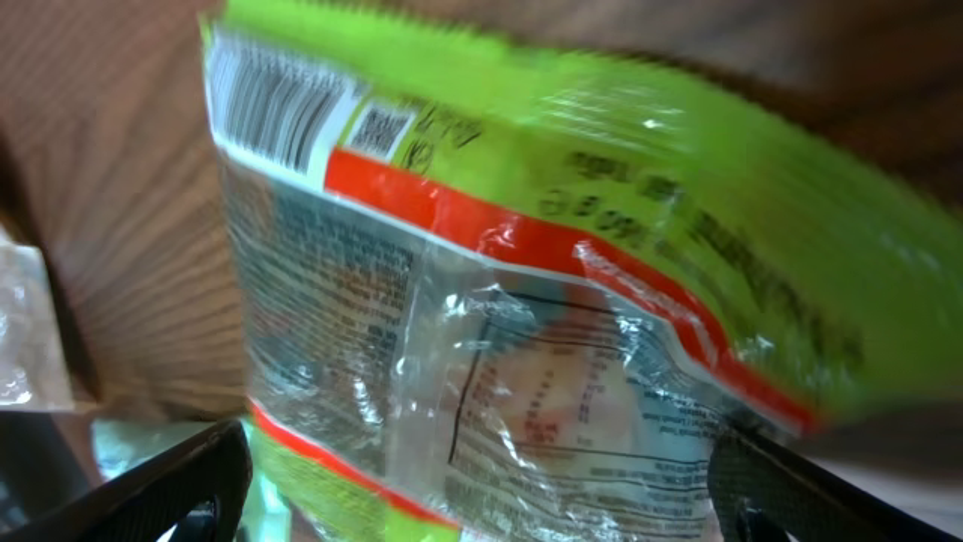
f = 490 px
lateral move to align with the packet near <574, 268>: 17 mm to the right.
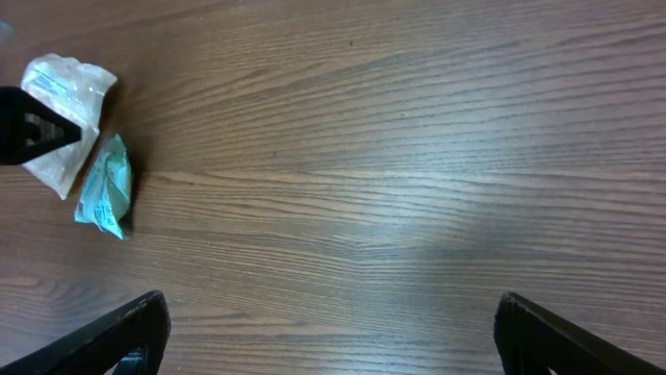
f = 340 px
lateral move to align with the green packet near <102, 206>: 285 mm to the left.
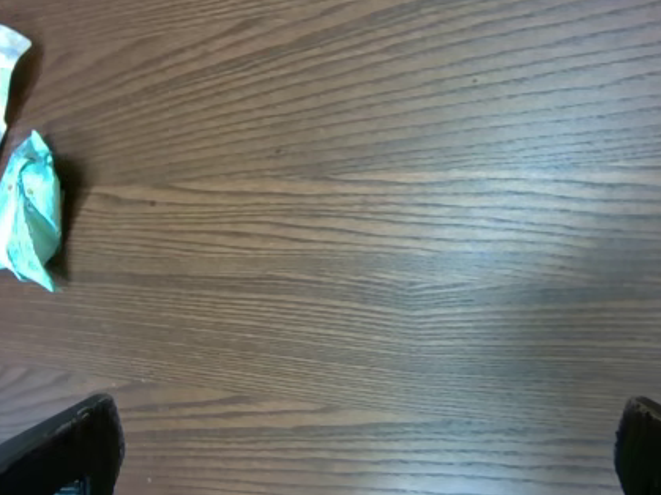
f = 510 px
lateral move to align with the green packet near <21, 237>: 284 mm to the left.
